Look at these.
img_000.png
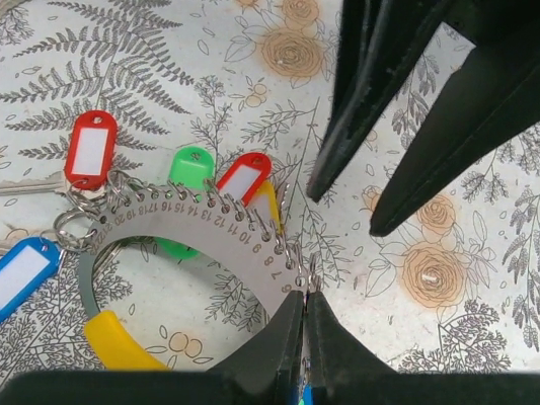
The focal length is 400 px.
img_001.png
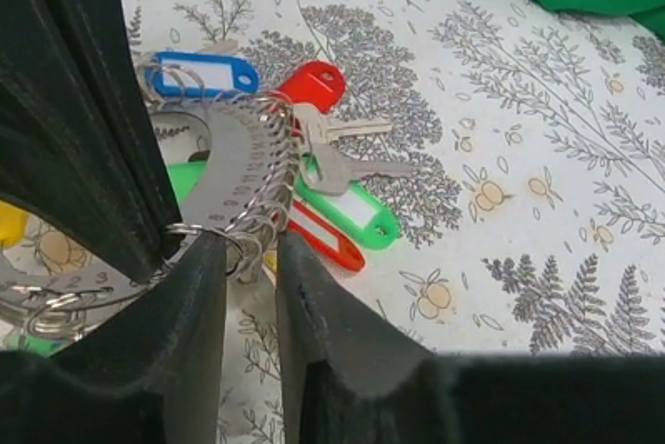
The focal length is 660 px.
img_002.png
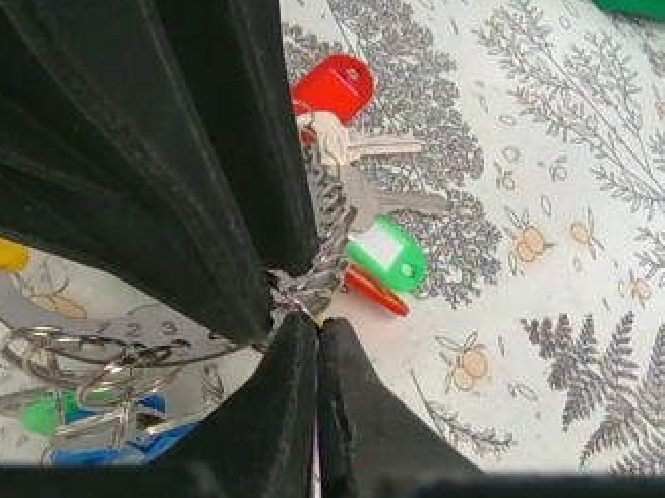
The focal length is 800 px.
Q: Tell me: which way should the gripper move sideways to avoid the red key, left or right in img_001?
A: Left.
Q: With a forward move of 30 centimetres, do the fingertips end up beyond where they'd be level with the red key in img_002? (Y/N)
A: Y.
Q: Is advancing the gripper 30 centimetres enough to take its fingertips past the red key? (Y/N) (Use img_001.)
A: Y.
